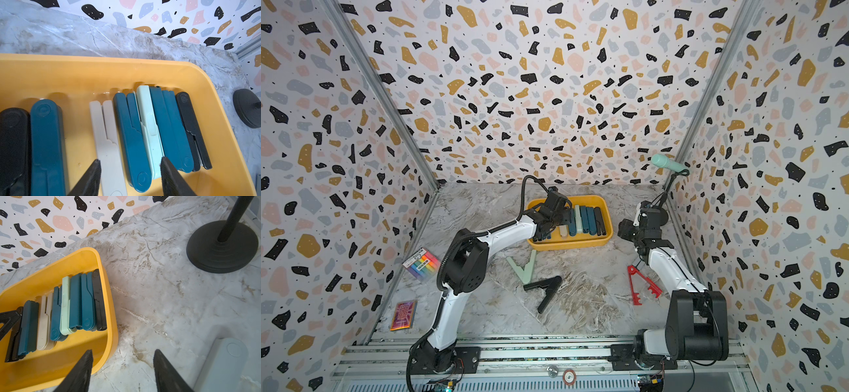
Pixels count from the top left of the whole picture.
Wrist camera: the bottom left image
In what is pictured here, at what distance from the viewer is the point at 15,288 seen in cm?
30.1

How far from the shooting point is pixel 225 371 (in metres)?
0.158

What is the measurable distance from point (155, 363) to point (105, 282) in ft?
0.503

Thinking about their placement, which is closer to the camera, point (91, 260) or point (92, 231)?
point (91, 260)

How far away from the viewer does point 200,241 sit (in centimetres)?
24.4

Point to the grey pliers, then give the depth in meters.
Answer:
(223, 362), 0.162 meters

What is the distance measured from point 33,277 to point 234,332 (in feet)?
1.511

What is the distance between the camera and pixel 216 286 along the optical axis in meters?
0.221

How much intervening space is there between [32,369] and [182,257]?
45.2 centimetres

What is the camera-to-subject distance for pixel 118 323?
0.248m

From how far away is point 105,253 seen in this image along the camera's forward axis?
1.093ft

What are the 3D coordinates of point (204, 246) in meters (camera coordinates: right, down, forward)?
(0.151, -0.092, 0.237)

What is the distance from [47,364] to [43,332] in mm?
74

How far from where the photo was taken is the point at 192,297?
22.6 centimetres

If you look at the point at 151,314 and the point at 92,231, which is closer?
the point at 151,314

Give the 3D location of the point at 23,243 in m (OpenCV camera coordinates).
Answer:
(-0.413, -0.179, 0.393)

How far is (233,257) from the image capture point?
0.709ft
